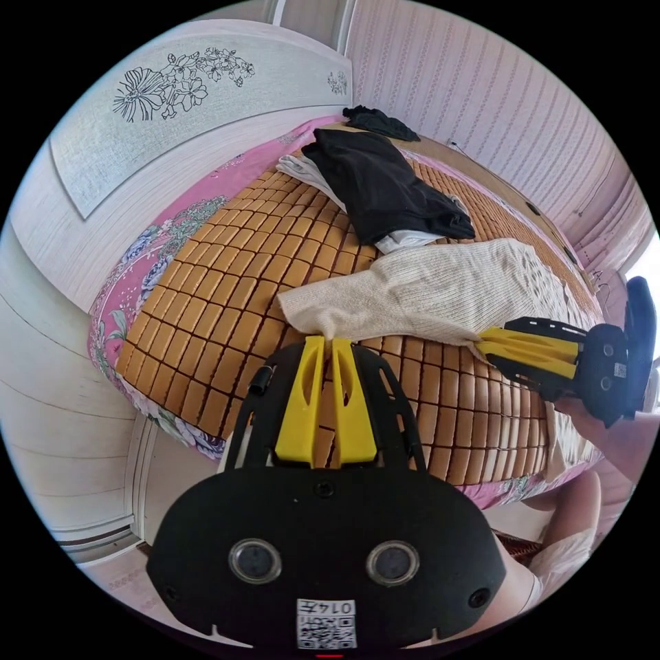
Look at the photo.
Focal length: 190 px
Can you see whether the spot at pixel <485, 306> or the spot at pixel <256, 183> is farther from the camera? spot at pixel <256, 183>
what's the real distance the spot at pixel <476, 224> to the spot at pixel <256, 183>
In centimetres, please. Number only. 51.3
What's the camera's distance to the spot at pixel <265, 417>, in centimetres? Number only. 7.1
